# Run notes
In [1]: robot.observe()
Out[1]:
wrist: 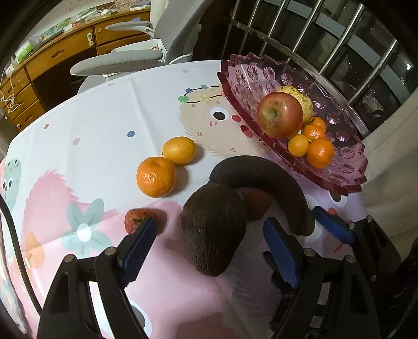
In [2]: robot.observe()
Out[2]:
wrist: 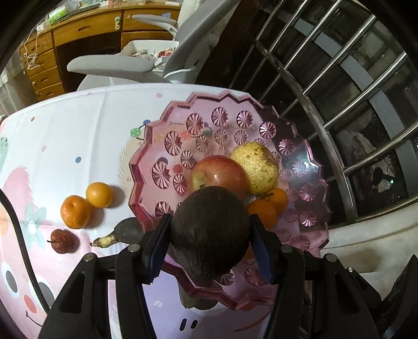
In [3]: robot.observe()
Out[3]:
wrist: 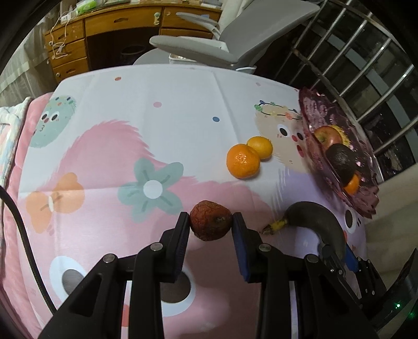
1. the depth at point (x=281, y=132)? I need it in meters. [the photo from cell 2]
0.243 metres from the camera.
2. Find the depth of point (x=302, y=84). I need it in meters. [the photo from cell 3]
Somewhere near 0.526 metres.
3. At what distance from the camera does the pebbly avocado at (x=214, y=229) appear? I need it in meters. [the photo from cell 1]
It's 0.113 metres away.
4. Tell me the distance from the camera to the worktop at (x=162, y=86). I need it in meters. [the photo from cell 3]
0.230 metres from the camera.
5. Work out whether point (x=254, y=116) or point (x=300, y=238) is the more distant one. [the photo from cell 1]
Point (x=254, y=116) is the more distant one.
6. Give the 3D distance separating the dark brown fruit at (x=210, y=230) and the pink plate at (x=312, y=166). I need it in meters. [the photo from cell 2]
About 0.228 metres, straight-line.
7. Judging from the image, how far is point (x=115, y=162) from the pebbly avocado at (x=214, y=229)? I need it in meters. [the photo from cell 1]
Just about 0.140 metres.
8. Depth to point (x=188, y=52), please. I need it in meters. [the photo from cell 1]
The camera is 0.401 metres from point (x=188, y=52).
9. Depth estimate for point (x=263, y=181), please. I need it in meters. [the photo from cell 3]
0.205 metres, roughly.
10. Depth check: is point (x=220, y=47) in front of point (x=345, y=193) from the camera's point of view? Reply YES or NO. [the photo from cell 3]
NO
